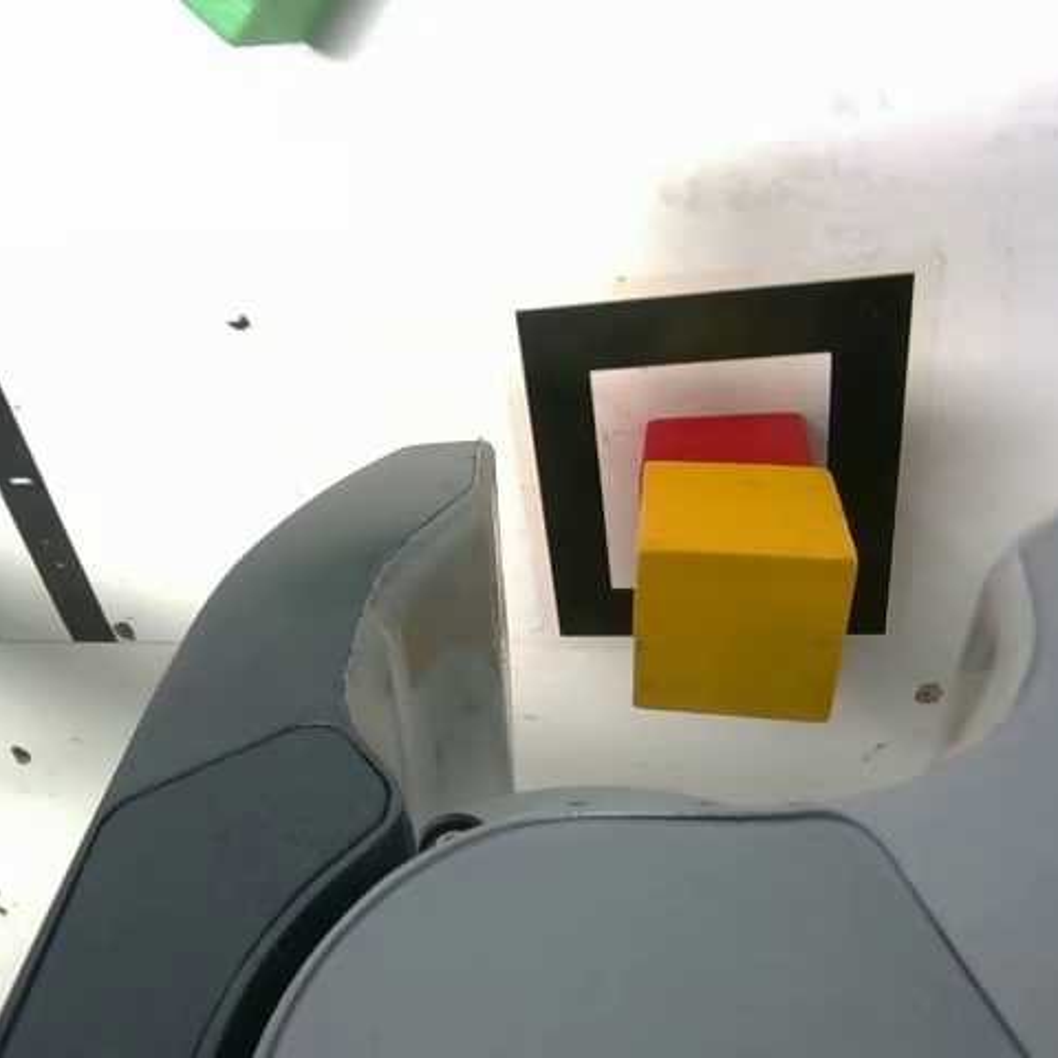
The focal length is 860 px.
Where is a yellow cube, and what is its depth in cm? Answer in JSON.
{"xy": [746, 556], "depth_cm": 16.4}
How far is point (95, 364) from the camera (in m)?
0.263
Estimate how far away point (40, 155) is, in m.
0.233
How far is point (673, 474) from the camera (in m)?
0.194
